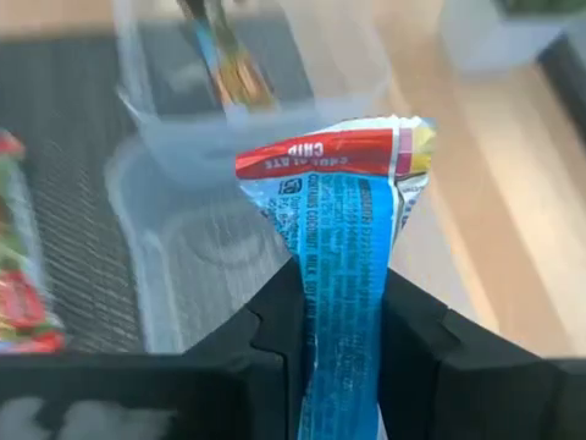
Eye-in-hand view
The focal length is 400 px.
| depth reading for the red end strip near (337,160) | 9 cm |
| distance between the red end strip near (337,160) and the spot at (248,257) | 17 cm |
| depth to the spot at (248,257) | 25 cm |
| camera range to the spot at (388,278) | 9 cm |
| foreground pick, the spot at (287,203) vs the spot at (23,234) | The spot at (287,203) |
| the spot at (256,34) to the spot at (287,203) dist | 27 cm |
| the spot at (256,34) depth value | 31 cm |
